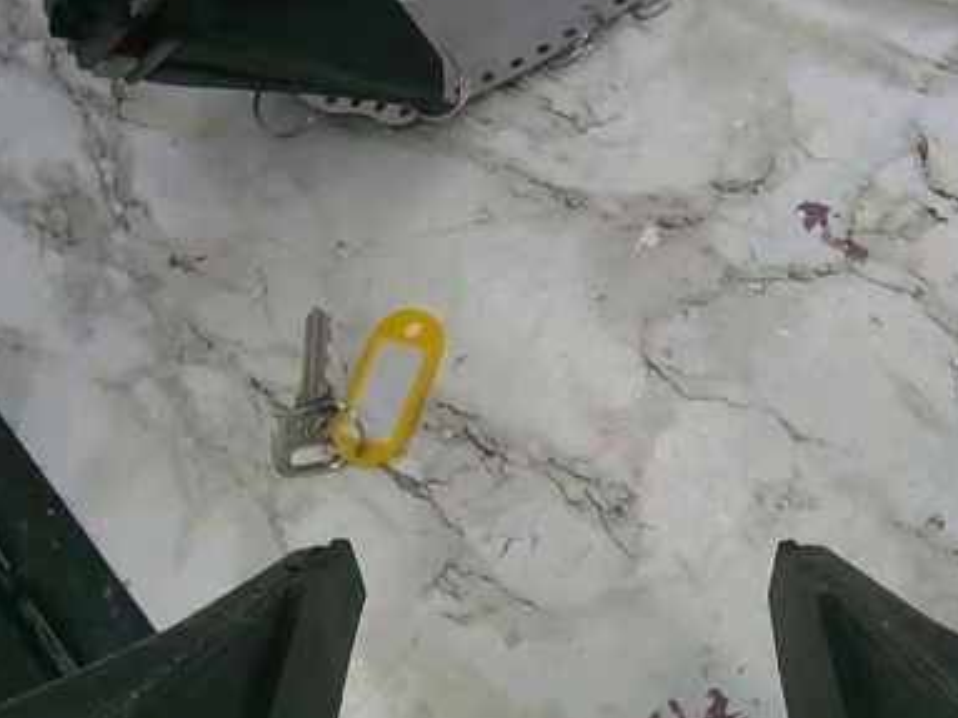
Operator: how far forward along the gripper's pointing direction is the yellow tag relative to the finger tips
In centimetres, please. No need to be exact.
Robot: 10 cm
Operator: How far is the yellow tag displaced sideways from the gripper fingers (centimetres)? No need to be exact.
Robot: 5 cm left
